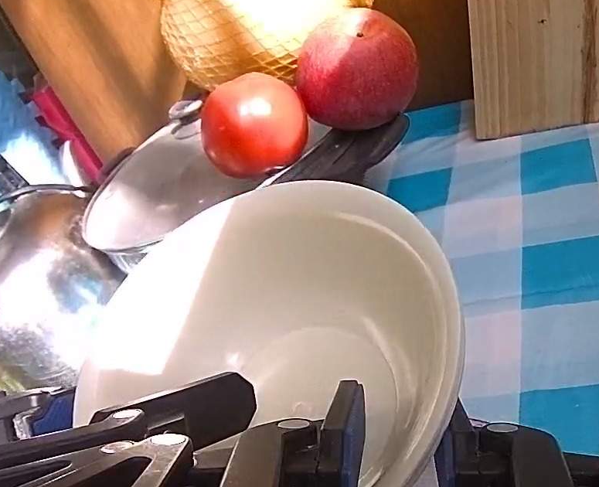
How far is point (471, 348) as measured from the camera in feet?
0.994

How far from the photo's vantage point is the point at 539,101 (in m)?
0.424

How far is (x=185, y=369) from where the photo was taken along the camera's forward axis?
6.79 inches

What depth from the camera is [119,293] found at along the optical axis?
17.1 centimetres

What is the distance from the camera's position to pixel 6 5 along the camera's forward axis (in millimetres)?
622

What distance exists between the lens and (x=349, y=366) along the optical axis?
0.160 metres

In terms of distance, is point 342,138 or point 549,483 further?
point 342,138

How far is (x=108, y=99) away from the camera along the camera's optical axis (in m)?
0.682

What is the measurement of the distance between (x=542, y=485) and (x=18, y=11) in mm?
751

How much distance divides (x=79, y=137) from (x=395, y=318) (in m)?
0.807

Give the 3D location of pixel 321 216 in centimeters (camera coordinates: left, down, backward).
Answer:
(-0.6, -0.7, -15.9)

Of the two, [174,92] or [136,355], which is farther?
[174,92]

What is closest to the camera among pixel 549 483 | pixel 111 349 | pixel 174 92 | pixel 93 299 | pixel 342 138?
pixel 549 483

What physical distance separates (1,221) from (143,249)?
0.206m

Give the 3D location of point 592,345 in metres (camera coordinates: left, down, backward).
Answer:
(-0.148, 0.052, -0.265)

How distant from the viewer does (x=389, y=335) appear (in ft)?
0.494

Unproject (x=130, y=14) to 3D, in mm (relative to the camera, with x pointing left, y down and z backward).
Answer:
(195, -252, -589)

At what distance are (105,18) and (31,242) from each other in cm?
27.8

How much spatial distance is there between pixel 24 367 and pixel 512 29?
496mm

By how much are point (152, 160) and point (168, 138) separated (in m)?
0.031

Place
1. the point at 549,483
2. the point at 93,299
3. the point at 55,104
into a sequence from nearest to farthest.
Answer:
the point at 549,483, the point at 93,299, the point at 55,104

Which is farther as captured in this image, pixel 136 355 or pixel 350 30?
pixel 350 30

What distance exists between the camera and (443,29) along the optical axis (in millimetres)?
489
